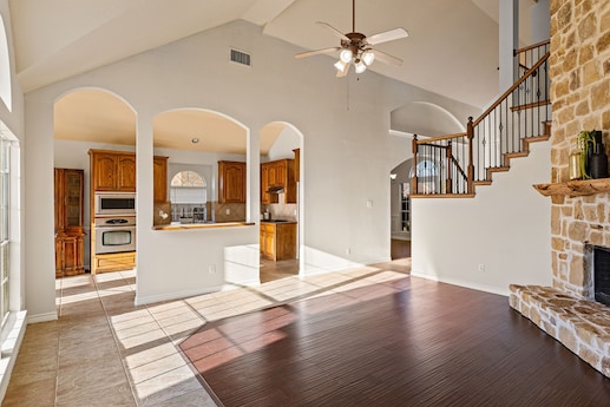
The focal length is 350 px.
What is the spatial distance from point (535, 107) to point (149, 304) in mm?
6339

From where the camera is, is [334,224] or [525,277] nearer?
[525,277]

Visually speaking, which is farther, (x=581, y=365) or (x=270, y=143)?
(x=270, y=143)

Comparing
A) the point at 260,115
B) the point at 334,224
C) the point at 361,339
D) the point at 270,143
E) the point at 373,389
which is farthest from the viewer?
the point at 270,143

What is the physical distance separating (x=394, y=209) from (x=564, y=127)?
914 centimetres

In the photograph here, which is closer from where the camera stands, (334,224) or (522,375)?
(522,375)

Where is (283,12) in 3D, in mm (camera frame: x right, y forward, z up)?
(-327, 5632, 3033)

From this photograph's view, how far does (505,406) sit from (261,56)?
5.75 meters

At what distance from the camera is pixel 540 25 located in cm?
595

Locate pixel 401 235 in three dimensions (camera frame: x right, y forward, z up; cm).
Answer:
(361, 1273, -120)

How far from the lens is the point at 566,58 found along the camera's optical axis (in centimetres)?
392

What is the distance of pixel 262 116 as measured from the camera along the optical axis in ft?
19.7

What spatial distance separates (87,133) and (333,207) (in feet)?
17.0

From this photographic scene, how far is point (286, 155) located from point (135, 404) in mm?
7001

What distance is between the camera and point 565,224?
3.93 metres

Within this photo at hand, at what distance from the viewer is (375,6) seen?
568cm

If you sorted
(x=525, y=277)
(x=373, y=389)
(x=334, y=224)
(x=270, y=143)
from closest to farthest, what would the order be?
(x=373, y=389)
(x=525, y=277)
(x=334, y=224)
(x=270, y=143)

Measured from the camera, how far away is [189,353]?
10.9ft

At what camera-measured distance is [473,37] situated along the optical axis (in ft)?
22.8

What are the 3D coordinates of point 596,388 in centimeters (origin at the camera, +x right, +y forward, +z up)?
(220, 248, -140)

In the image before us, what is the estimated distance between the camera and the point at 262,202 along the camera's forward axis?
9.67 m

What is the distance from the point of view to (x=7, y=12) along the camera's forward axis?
2933 millimetres

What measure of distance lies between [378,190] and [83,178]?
6306 millimetres
